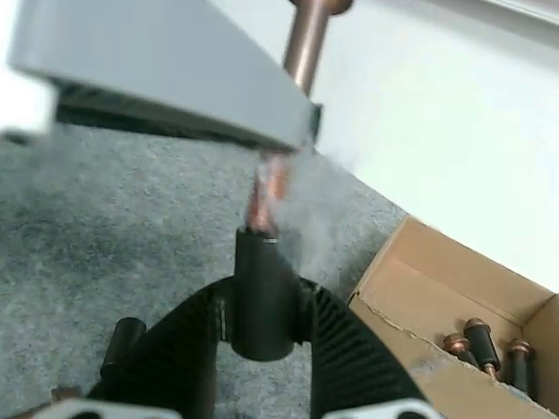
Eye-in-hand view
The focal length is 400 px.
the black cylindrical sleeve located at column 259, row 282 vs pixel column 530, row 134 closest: the black cylindrical sleeve located at column 259, row 282
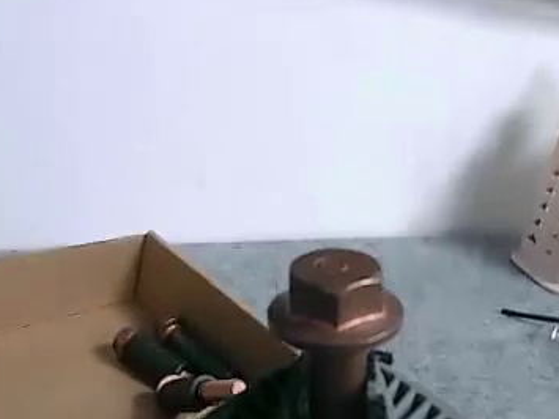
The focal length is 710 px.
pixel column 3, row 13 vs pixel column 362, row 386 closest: pixel column 362, row 386
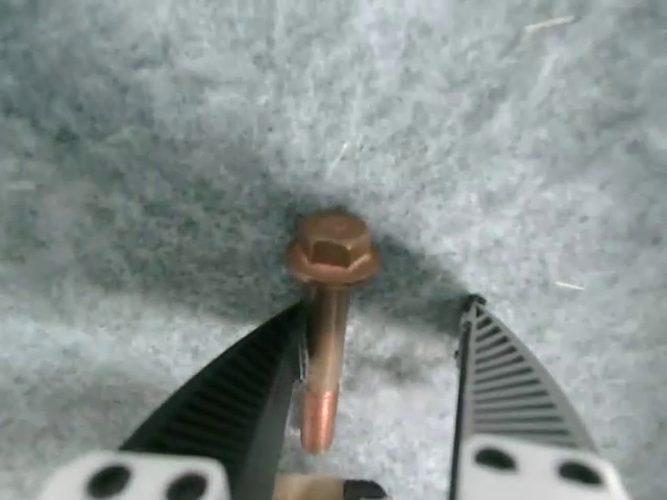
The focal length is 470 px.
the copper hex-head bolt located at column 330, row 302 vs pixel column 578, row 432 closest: pixel column 578, row 432
